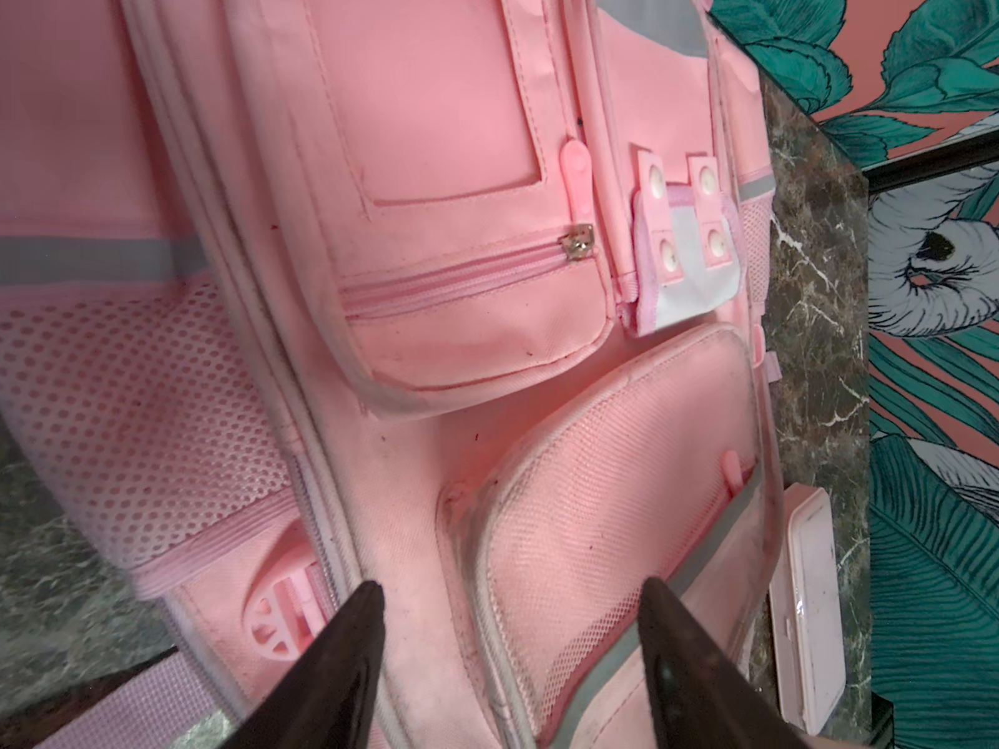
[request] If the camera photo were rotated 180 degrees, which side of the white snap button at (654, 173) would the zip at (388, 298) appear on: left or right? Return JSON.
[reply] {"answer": "right"}
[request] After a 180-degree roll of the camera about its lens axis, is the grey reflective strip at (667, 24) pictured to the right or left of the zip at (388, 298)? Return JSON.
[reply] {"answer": "left"}
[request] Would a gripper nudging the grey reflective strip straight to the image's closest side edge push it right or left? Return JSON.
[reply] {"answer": "right"}
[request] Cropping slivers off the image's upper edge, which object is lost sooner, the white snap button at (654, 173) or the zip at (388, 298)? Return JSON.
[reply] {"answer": "the white snap button"}
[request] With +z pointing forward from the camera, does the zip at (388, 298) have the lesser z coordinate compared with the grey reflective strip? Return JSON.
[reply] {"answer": "yes"}
